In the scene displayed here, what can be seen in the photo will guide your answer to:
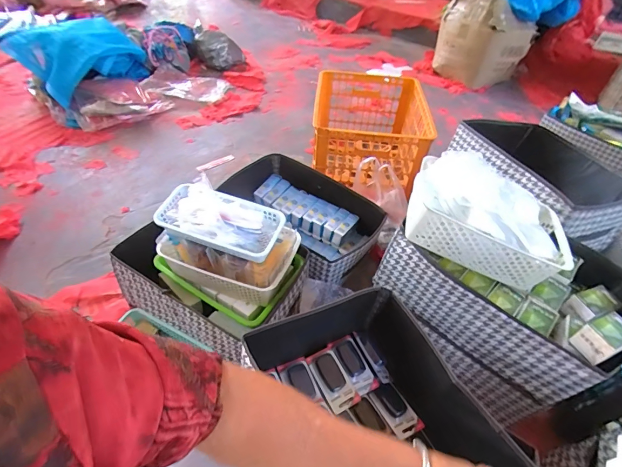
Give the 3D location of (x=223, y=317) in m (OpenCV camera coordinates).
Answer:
(-0.208, 0.200, 0.840)

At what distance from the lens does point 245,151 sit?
1.510 metres

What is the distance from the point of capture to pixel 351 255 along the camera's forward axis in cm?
90.0

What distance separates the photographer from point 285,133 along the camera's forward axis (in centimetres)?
160.9

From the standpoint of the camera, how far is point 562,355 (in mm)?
578

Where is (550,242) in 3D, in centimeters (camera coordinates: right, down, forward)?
(45.3, 1.7, 66.5)

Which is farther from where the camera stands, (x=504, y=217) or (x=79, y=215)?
(x=79, y=215)

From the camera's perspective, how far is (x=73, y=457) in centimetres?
16.3

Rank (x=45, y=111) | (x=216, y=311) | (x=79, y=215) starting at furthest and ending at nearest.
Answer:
(x=45, y=111), (x=79, y=215), (x=216, y=311)

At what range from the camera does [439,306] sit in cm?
70.0

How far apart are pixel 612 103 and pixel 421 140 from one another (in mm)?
1513

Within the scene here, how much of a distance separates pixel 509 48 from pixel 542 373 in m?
1.938

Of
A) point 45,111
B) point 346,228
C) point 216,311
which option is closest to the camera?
point 216,311

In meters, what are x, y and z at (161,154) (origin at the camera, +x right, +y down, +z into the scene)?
(-0.598, -0.314, 1.408)

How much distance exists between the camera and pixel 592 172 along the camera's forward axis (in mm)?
1005

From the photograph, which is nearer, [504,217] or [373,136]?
[504,217]

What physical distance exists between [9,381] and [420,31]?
2815 mm

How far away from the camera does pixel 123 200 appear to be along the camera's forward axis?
118.6 centimetres

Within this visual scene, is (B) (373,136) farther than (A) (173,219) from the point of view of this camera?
Yes

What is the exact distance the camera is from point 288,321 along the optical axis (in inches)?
22.21

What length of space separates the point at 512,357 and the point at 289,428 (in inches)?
20.52

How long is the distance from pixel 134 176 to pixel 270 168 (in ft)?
1.865

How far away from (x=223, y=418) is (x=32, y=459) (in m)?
0.172
